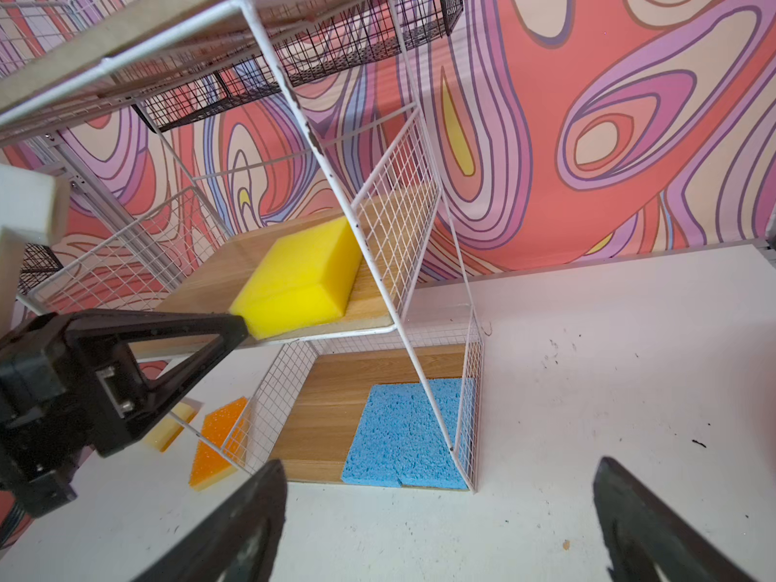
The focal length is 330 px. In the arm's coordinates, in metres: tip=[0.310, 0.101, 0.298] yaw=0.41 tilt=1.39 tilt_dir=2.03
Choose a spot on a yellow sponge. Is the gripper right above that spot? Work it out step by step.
Yellow sponge: at (294, 294)
Spot straight below the gripper: below the image
Gap right in the image ≈ -0.090 m
Gap up in the image ≈ 0.119 m
Image right, in the arm's axes = (cos(yaw), sin(yaw)) = (cos(0.41), sin(0.41)) = (0.917, 0.399)
Image up, in the arm's axes = (-sin(yaw), cos(yaw)) = (-0.399, 0.917)
Move = gap right * image right + gap up * image up = -0.090 * (0.917, 0.399) + 0.119 * (-0.399, 0.917) = (-0.130, 0.073) m
New position = tip + move = (0.310, 0.101) + (-0.130, 0.073) = (0.180, 0.174) m
Length of the move = sqrt((-0.130)^2 + 0.073^2) = 0.149 m
Lined up (within 0.02 m)? 0.149 >= 0.02, so no
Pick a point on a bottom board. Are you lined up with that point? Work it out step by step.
Bottom board: at (316, 437)
Spot straight below the gripper: below the image
Gap right in the image ≈ -0.244 m
Gap up in the image ≈ 0.201 m
Image right, in the arm's axes = (cos(yaw), sin(yaw)) = (cos(0.41), sin(0.41)) = (0.917, 0.399)
Image up, in the arm's axes = (-sin(yaw), cos(yaw)) = (-0.399, 0.917)
Move = gap right * image right + gap up * image up = -0.244 * (0.917, 0.399) + 0.201 * (-0.399, 0.917) = (-0.304, 0.087) m
New position = tip + move = (0.310, 0.101) + (-0.304, 0.087) = (0.006, 0.188) m
Length of the move = sqrt((-0.304)^2 + 0.087^2) = 0.316 m
Lined up (within 0.02 m)? 0.316 >= 0.02, so no
